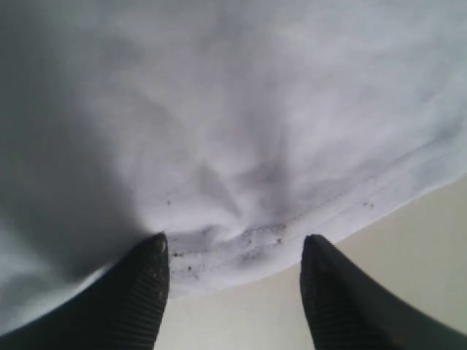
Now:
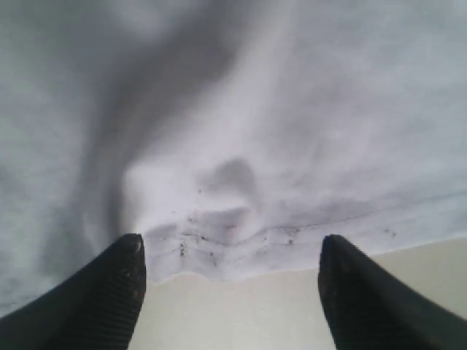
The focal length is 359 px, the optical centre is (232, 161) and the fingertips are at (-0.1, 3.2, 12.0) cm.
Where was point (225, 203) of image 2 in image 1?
[197, 211]
